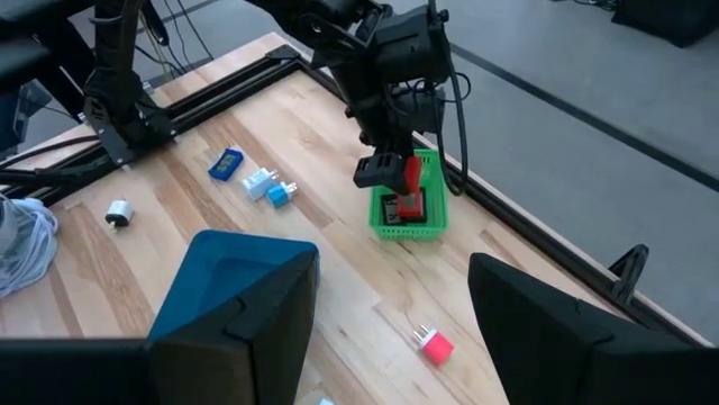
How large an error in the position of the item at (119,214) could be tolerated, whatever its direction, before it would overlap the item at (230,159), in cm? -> Approx. 13.6 centimeters
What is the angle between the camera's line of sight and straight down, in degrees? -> Approx. 34 degrees
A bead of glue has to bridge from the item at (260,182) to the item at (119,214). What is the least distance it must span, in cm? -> Approx. 19.4 centimeters
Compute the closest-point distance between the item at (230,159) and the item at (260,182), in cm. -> Approx. 6.1 centimeters
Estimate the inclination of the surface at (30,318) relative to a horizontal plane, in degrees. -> Approx. 0 degrees
